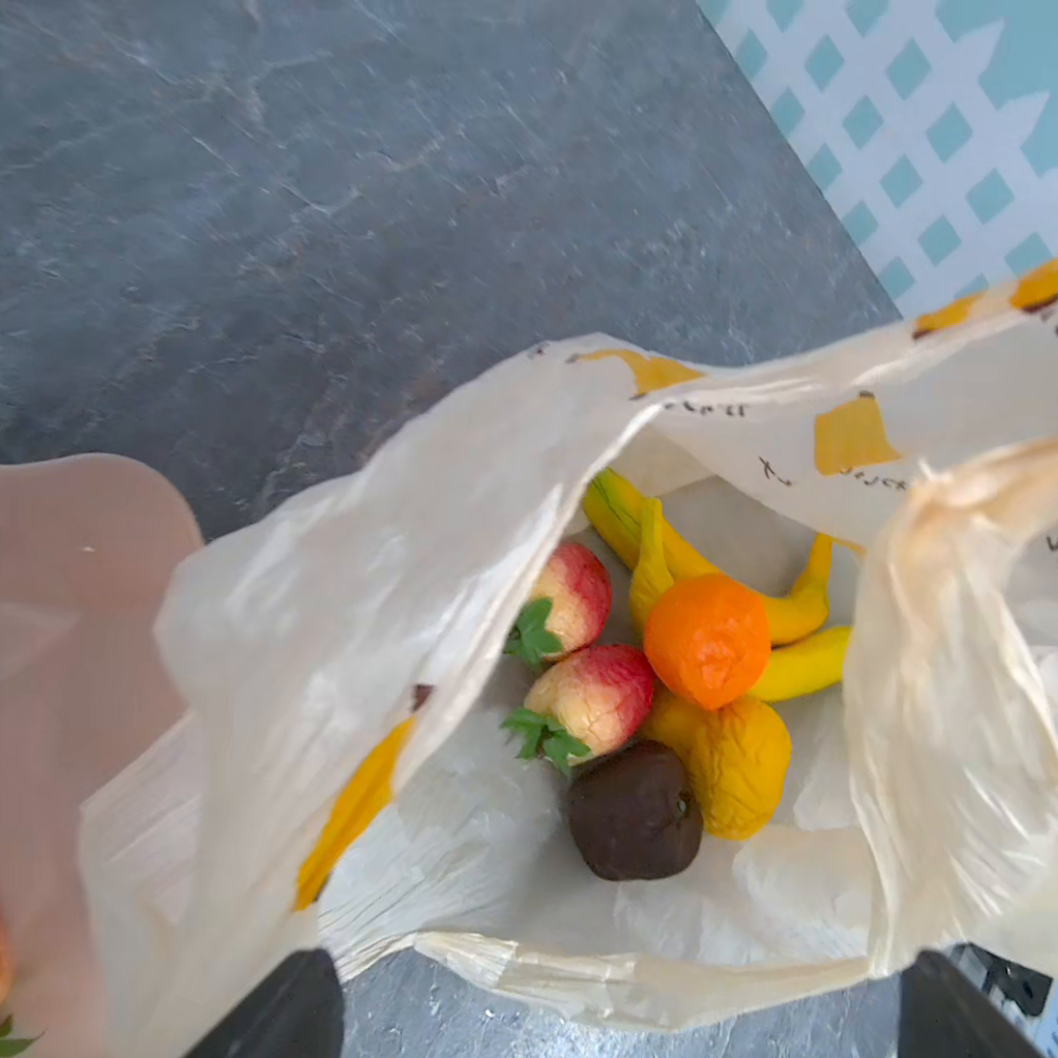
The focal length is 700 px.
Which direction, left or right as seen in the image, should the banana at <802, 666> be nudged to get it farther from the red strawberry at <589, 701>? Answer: right
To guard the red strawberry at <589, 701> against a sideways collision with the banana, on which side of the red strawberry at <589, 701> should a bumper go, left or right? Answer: right
